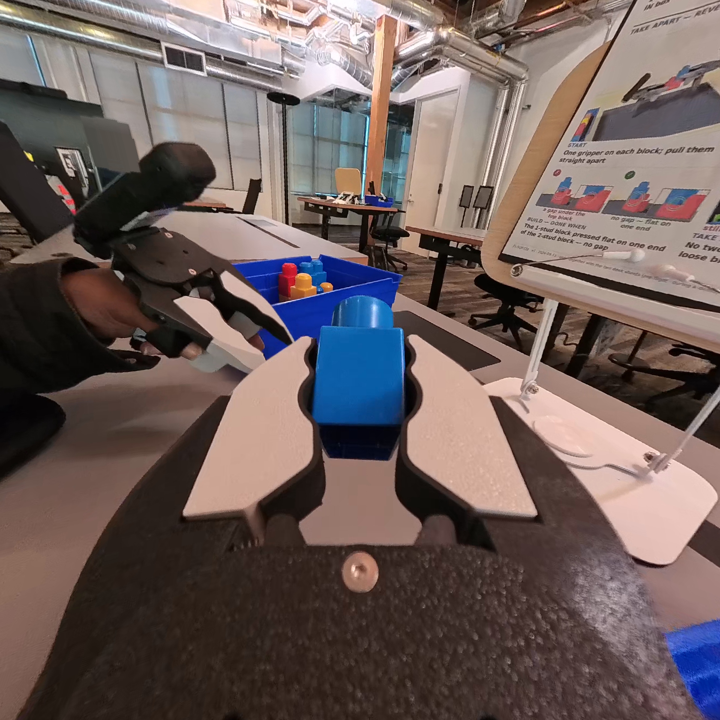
Q1. How far is point <617, 472> away from point <314, 339>?
A. 12.9cm
B. 7.9cm
C. 34.5cm
D. 21.1cm
A1. C. 34.5cm

Q2. How far is point <29, 562> away from point <696, 80>?
A. 30.5cm
B. 8.3cm
C. 58.2cm
D. 15.9cm
A2. C. 58.2cm

Q3. How far is point <403, 43> away from point <515, 278>?
A. 973.9cm
B. 509.1cm
A3. B. 509.1cm

Q4. From the camera, how far is point <696, 80>?
A. 23.2cm
B. 14.8cm
C. 9.5cm
D. 6.1cm
A4. A. 23.2cm

Q5. Quick one: depth of point <29, 562>?
A. 19.2cm
B. 13.1cm
A5. A. 19.2cm

Q6. Order point <209, 305> and point <314, 339> by distance to the camera: which is closest?
A. point <209, 305>
B. point <314, 339>
A6. B. point <314, 339>

Q7. Quick one: depth of point <617, 472>?
A. 55.4cm
B. 16.0cm
C. 29.7cm
A7. C. 29.7cm

